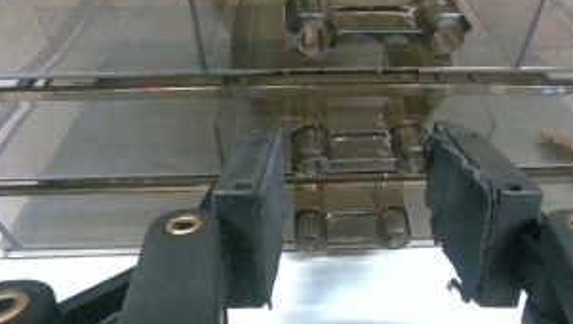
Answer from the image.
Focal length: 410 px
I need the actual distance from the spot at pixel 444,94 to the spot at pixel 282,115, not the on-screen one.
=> 3.5 cm
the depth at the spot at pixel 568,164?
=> 9.8 cm
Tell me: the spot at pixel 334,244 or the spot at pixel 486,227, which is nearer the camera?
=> The spot at pixel 486,227
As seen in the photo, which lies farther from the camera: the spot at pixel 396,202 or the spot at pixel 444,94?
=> The spot at pixel 396,202
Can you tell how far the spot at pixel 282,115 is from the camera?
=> 8.9 cm
